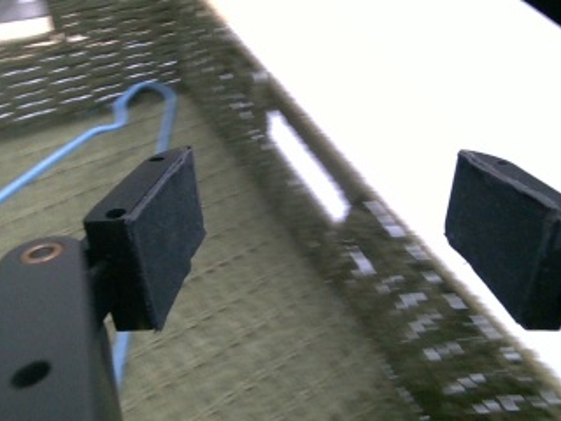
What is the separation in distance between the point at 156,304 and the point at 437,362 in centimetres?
16.5

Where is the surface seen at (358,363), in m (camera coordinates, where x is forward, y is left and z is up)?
(0.240, -0.050, -0.098)

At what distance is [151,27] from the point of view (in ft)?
1.01

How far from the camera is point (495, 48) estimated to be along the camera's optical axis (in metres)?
0.51

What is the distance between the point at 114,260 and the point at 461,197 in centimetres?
9.1

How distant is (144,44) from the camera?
1.033 ft

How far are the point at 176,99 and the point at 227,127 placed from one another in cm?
6.7

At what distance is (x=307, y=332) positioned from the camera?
246 mm

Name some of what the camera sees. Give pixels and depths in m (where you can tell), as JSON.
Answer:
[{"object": "hanger", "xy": [63, 153]}, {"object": "basket", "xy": [283, 349], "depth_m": 0.238}]

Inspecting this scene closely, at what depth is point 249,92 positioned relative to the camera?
255 millimetres

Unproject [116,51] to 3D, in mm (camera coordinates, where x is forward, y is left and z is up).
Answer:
(307, 129, 125)

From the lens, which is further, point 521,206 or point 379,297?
point 379,297

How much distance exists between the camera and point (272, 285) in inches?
10.28

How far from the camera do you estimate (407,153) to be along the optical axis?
14.26 inches

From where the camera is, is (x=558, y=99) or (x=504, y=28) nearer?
(x=558, y=99)

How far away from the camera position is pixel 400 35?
48.2 centimetres

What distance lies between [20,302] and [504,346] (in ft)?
0.54

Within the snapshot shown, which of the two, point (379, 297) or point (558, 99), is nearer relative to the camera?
point (379, 297)
